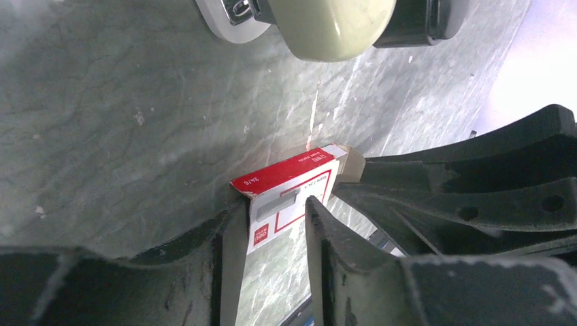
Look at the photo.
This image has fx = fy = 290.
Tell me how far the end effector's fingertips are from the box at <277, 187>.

Around 11 millimeters to the box at <277, 187>.

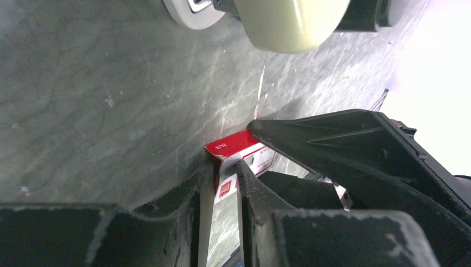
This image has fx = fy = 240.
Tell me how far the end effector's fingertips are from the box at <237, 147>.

Around 13 millimeters to the box at <237, 147>.

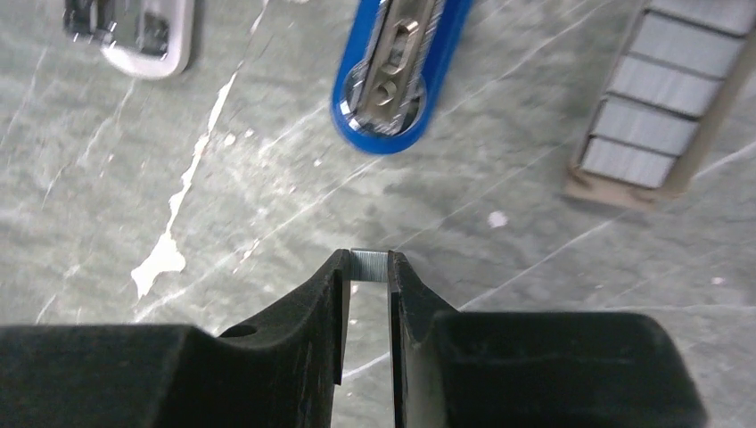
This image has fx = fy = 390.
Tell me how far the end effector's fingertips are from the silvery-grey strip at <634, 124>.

Around 109 millimeters to the silvery-grey strip at <634, 124>.

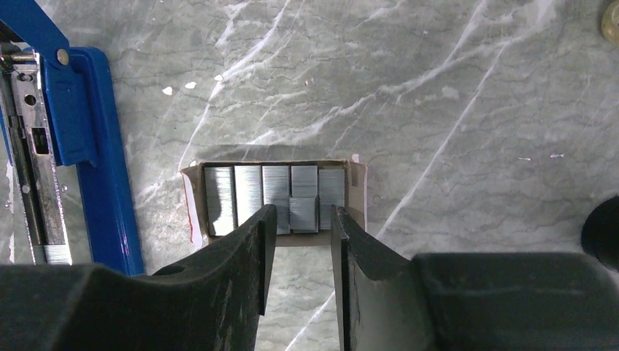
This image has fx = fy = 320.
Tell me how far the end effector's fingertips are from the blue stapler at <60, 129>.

Around 103 millimeters to the blue stapler at <60, 129>.

